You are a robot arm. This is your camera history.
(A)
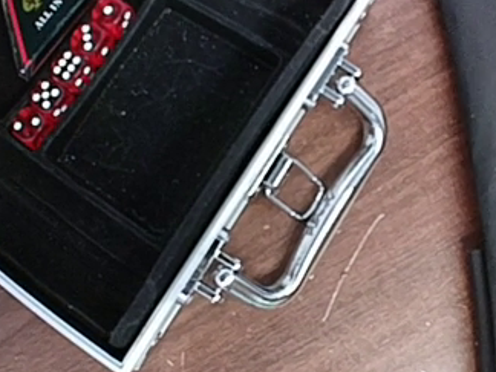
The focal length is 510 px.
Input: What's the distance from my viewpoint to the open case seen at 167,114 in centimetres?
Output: 23.6 cm.
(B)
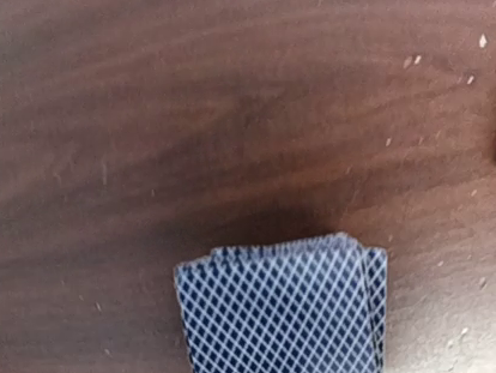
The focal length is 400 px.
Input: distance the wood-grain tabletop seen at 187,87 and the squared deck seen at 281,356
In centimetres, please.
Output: 11.3 cm.
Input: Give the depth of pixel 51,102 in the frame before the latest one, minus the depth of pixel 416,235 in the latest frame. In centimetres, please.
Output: 7.7 cm.
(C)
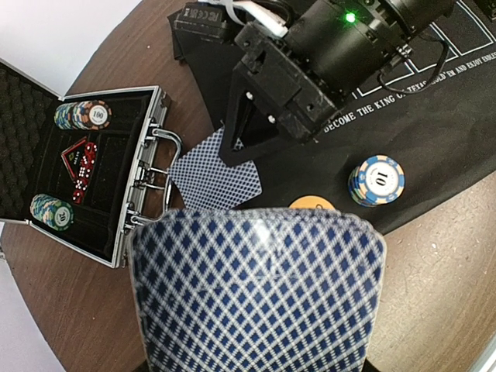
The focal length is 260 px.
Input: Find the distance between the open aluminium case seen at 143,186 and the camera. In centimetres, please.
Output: 26.7 cm.
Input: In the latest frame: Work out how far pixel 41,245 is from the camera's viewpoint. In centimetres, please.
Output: 32.0 cm.
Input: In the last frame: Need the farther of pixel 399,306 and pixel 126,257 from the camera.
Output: Pixel 126,257.
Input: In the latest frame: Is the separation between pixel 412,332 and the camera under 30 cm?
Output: Yes.
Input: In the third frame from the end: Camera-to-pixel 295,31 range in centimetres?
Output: 23.3 cm.
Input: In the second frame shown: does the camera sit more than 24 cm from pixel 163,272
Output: No.
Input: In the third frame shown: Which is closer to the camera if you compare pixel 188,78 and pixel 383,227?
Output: Pixel 383,227.
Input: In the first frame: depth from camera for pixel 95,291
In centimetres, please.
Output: 21.9 cm.
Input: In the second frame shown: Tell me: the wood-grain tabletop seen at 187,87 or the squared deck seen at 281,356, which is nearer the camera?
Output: The squared deck.
